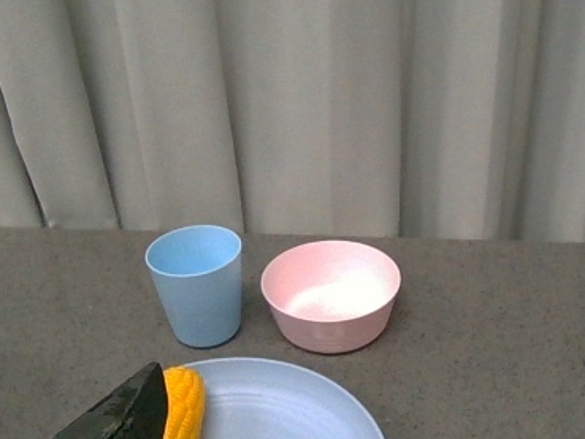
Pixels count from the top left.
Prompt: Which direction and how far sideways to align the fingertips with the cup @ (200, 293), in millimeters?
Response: left: 136mm

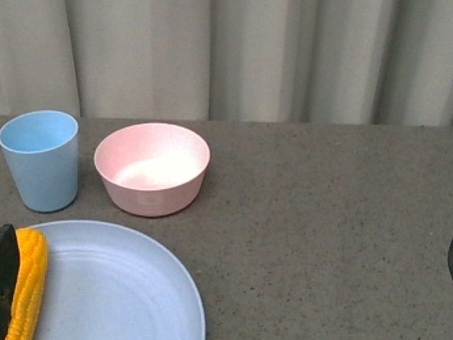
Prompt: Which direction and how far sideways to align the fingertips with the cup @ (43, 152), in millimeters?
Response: left: 135mm

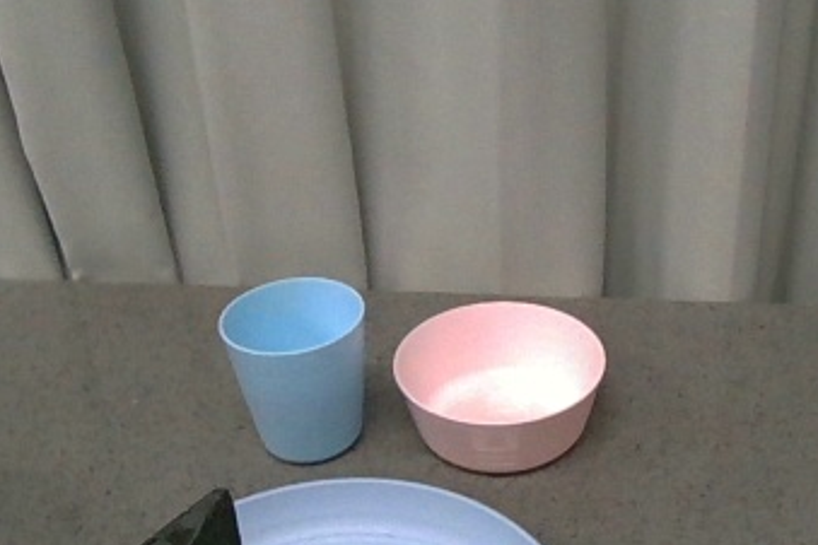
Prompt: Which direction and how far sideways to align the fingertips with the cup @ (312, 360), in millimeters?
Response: left: 124mm

